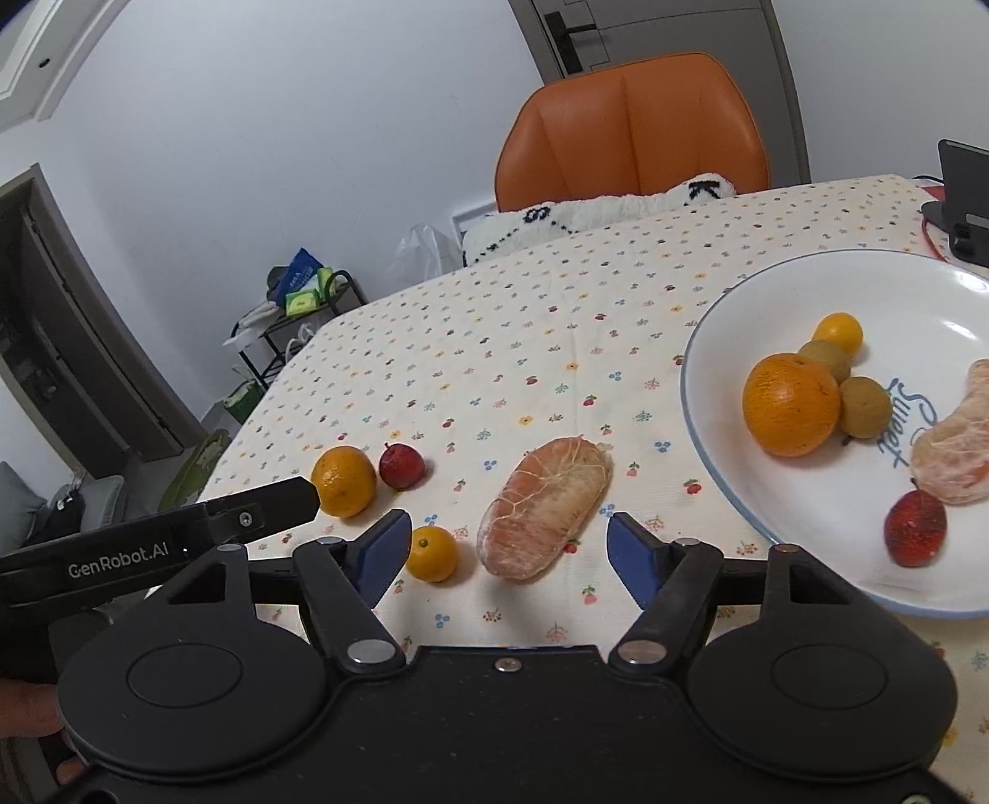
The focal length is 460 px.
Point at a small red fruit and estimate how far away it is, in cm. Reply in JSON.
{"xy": [402, 466], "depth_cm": 24.2}
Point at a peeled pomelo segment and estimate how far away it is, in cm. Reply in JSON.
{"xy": [544, 508], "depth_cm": 18.5}
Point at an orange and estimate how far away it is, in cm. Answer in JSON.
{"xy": [343, 481], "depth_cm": 23.1}
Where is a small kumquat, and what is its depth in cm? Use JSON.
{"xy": [432, 554], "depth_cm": 18.5}
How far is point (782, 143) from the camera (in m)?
1.257
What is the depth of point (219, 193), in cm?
159.3
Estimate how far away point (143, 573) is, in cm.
10.4
